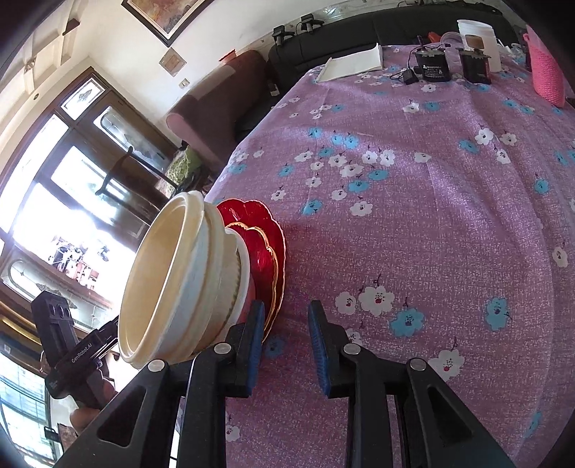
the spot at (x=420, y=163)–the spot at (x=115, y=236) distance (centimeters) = 312.9
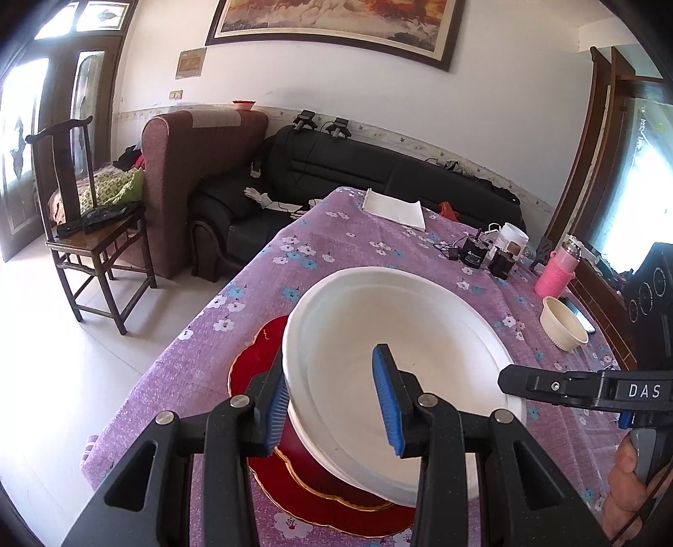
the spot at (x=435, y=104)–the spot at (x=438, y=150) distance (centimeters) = 33.8
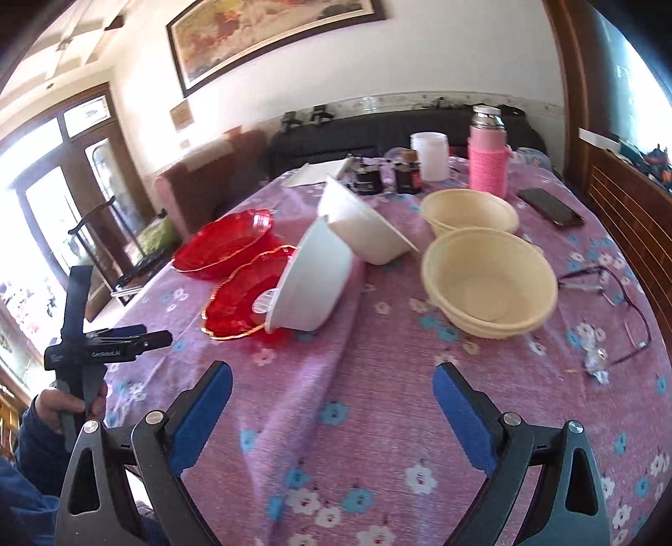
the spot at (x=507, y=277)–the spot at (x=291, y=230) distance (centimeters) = 36.9
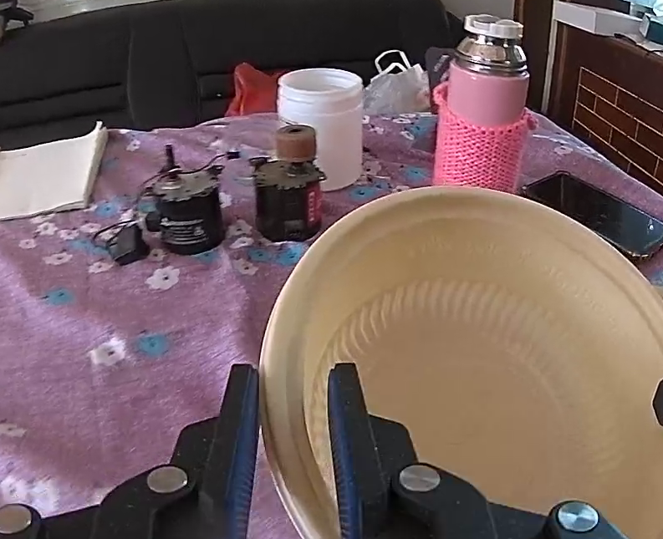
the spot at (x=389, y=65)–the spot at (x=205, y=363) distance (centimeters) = 132.5
